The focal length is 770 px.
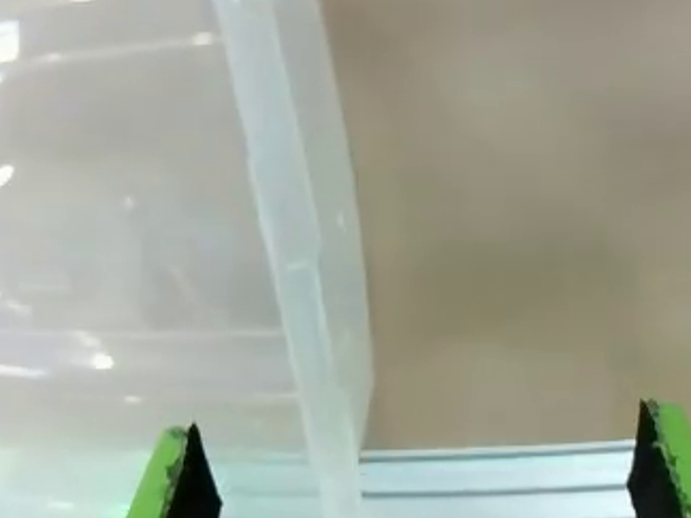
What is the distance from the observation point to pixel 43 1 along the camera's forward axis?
0.879 feet

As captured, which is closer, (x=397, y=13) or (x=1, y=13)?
(x=397, y=13)

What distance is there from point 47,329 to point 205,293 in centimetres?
9.1

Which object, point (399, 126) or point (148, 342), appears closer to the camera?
point (399, 126)

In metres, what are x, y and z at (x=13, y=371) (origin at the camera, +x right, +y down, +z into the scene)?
(-0.161, 0.054, 0.349)

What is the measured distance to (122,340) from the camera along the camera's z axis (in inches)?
12.56

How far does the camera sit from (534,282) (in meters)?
0.26

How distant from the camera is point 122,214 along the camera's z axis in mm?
292

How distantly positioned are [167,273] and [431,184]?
111mm

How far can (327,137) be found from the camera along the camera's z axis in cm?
24.6

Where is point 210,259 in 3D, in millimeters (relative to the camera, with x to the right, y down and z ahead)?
(-51, 0, 287)

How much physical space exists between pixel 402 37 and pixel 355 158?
0.144ft

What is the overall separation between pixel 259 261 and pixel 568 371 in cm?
11.8

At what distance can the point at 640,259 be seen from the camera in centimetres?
24.1

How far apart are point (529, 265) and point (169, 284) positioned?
138 mm

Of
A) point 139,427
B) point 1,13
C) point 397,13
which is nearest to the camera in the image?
point 397,13

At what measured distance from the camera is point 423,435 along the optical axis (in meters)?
0.29

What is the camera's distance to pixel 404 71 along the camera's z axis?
242mm

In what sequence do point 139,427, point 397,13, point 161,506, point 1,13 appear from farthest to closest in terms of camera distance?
point 139,427
point 1,13
point 397,13
point 161,506

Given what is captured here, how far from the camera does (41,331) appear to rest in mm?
334

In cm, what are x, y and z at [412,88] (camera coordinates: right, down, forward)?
(2.1, -5.5, 24.4)

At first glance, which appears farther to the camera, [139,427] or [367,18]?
[139,427]

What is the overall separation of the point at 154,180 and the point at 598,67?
0.530ft
